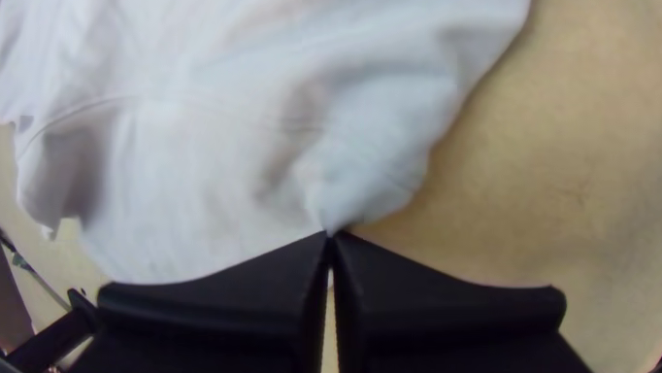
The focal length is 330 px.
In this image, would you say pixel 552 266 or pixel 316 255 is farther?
pixel 552 266

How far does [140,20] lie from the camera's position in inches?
4.81

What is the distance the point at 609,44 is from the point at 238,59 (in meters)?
0.14

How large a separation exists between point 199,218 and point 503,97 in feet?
0.43

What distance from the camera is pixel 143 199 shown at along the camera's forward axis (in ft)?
0.48

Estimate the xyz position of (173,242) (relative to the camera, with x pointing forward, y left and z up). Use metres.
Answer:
(0.150, 0.077, -0.029)

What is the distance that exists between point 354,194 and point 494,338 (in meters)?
0.07

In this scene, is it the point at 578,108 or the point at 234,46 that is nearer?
the point at 578,108

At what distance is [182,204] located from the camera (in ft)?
0.46

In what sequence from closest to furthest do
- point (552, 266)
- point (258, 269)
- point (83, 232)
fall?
point (258, 269)
point (552, 266)
point (83, 232)

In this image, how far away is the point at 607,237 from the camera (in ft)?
0.33

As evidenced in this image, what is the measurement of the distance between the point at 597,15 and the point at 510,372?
0.12 meters

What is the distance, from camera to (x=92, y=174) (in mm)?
152

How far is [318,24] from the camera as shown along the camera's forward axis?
4.02 inches

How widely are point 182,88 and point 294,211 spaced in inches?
2.70

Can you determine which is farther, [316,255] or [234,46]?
[234,46]

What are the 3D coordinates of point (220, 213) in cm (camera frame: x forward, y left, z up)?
(13.5, 4.6, -1.2)

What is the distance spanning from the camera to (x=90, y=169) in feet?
0.49

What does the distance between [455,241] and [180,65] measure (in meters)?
0.13

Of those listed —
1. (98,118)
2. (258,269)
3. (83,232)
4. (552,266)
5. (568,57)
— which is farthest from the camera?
(83,232)

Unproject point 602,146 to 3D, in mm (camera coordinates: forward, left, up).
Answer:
(91, -99, 12)

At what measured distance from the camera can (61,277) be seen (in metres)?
0.22

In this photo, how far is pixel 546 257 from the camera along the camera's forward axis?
0.358 feet
